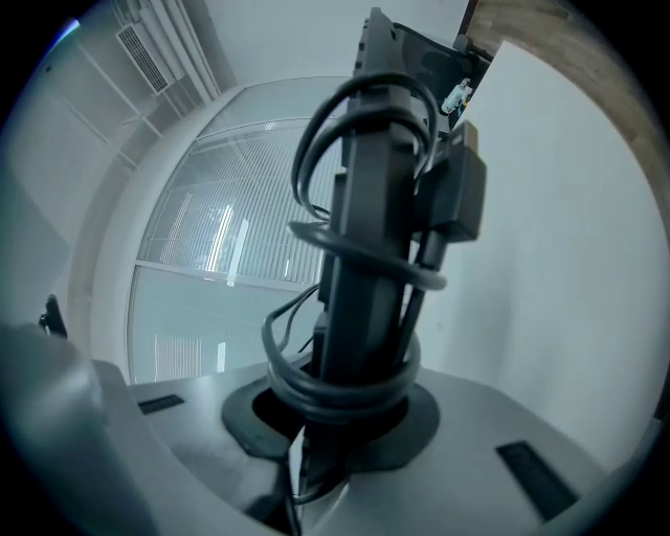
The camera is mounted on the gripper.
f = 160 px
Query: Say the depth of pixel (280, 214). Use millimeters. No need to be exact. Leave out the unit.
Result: 622
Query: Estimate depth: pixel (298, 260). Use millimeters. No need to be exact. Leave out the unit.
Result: 580
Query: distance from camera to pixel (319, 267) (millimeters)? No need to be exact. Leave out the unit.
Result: 575
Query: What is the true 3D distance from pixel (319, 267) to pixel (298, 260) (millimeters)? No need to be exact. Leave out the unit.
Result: 84
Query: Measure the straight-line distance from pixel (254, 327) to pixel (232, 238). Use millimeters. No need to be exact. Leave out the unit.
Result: 384
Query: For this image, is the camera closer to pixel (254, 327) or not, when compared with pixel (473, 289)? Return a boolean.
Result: false
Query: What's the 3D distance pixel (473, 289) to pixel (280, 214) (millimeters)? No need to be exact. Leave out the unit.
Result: 684
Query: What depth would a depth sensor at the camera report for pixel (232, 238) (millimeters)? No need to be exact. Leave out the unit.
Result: 603
